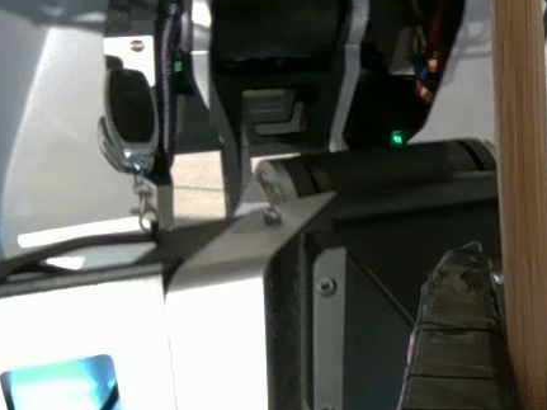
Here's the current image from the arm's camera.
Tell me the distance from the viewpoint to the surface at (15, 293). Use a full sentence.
The distance between the lens and the surface at (15, 293) is 0.416m.
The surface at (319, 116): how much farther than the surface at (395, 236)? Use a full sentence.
Compared with the surface at (395, 236), the surface at (319, 116) is farther from the lens by 0.409m.
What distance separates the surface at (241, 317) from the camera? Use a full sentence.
The photo places the surface at (241, 317) at a depth of 0.447m.
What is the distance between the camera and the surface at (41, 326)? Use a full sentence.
The distance between the lens and the surface at (41, 326) is 0.426m.
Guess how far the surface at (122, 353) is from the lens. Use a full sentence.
The depth of the surface at (122, 353) is 0.443m.
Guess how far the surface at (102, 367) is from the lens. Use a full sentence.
From the viewpoint of this photo, the surface at (102, 367) is 0.443m away.
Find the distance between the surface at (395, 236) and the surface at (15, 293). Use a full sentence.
The estimated distance from the surface at (15, 293) to the surface at (395, 236) is 0.193m.
